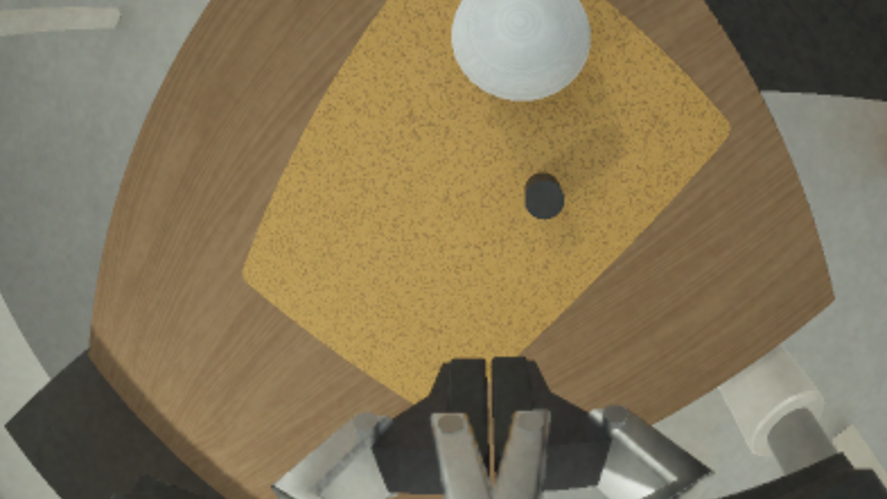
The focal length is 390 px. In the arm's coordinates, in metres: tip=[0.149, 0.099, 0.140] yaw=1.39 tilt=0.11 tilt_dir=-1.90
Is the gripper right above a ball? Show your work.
Ball: pixel (520, 34)
Where the gripper would land: (513, 203)
Error right in the image ≈ 0.005 m
Error up in the image ≈ 0.089 m
Image right, in the arm's axes = (cos(yaw), sin(yaw)) = (cos(1.39), sin(1.39)) = (0.180, 0.984)
Image up, in the arm's axes = (-sin(yaw), cos(yaw)) = (-0.984, 0.180)
Move = error right * image right + error up * image up = 0.005 * (0.180, 0.984) + 0.089 * (-0.984, 0.180) = (-0.087, 0.021) m
Goal = tip + move = (0.149, 0.099) + (-0.087, 0.021) = (0.062, 0.120) m
Length of the move = sqrt((-0.087)^2 + 0.021^2) = 0.089 m
Lined up (within 0.02 m)? 0.089 >= 0.02, so no
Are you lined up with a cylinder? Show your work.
Cylinder: pixel (542, 195)
Where the gripper would land: (513, 203)
Error right in the image ≈ 0.016 m
Error up in the image ≈ 0.012 m
Image right, in the arm's axes = (cos(yaw), sin(yaw)) = (cos(1.39), sin(1.39)) = (0.180, 0.984)
Image up, in the arm's axes = (-sin(yaw), cos(yaw)) = (-0.984, 0.180)
Move = error right * image right + error up * image up = 0.016 * (0.180, 0.984) + 0.012 * (-0.984, 0.180) = (-0.009, 0.018) m
Goal = tip + move = (0.149, 0.099) + (-0.009, 0.018) = (0.140, 0.117) m
Length of the move = sqrt((-0.009)^2 + 0.018^2) = 0.02012 m
Lined up (within 0.02 m)? 0.02012 >= 0.02, so no
